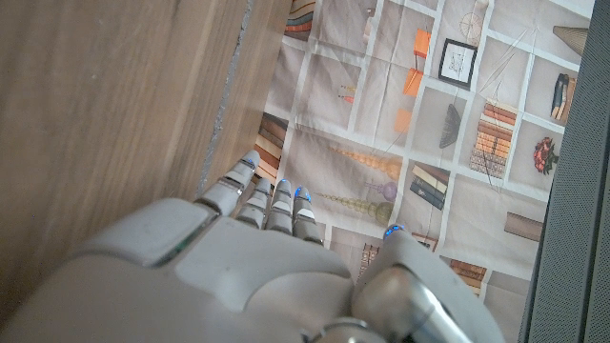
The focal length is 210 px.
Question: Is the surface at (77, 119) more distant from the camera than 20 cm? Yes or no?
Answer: no

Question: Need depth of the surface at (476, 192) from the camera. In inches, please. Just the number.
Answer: 22.7

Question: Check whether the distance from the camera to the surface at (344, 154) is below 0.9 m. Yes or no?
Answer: yes

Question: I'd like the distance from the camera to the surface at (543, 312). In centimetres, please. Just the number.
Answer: 105.0

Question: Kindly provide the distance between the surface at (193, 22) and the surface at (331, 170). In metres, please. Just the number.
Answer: 0.414

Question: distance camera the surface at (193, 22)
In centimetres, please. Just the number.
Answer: 16.4

